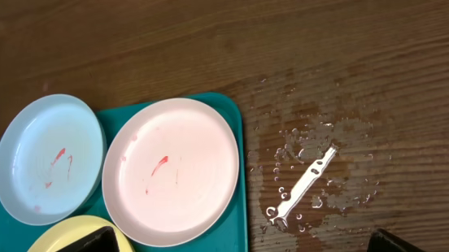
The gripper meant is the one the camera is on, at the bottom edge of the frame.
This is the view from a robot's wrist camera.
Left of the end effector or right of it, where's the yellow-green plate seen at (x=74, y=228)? left
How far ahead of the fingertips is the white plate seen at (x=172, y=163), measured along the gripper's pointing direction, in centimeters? about 23.1 cm
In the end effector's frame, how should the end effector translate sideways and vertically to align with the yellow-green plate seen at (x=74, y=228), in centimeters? 22.0 cm left and 17.1 cm down
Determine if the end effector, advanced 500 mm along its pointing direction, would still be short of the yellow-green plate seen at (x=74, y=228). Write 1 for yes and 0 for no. 0
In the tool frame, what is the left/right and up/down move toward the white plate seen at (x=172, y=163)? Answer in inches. 3.6 in left and 3.7 in down
